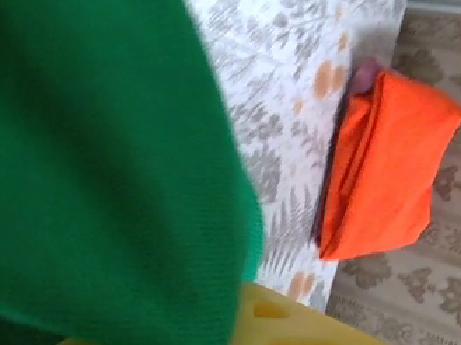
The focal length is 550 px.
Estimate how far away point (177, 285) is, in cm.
6.7
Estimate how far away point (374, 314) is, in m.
0.73
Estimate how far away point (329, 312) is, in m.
0.77
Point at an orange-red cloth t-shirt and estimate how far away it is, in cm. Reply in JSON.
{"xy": [384, 181], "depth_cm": 59.9}
